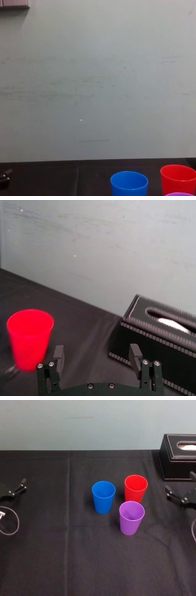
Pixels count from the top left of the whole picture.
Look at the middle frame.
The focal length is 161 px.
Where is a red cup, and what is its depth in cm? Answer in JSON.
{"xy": [29, 337], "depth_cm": 20.6}
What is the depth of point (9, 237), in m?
0.870
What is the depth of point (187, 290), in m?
0.637
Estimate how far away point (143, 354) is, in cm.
27.6
